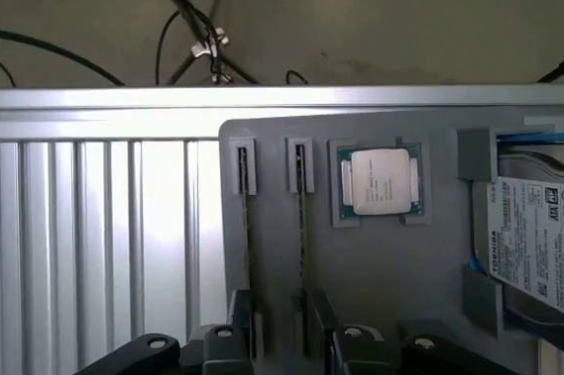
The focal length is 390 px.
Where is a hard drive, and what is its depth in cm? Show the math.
Position in the image: (527, 241)
Endpoints: (519, 143), (519, 317)
Span in the image = 317 - 143 = 174 px
Actual span ≈ 9.6 cm
Distance from the camera = focal length · actual span / span in the image = 390 · 9.6 / 174 = 21.5 cm
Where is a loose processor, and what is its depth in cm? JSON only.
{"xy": [381, 182], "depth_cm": 25.1}
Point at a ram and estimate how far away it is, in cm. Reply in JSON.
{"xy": [301, 212], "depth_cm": 25.7}
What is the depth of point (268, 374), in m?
0.265
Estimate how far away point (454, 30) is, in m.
1.119
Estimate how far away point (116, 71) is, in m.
1.135
